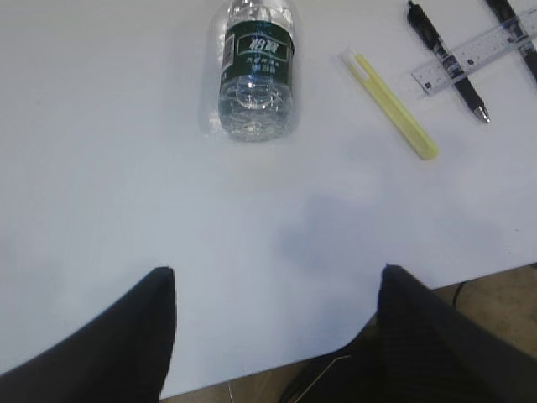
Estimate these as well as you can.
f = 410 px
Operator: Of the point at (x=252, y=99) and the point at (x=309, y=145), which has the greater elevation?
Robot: The point at (x=252, y=99).
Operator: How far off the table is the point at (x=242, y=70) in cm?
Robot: 5.7 cm.
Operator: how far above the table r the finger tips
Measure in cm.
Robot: 20.4 cm.
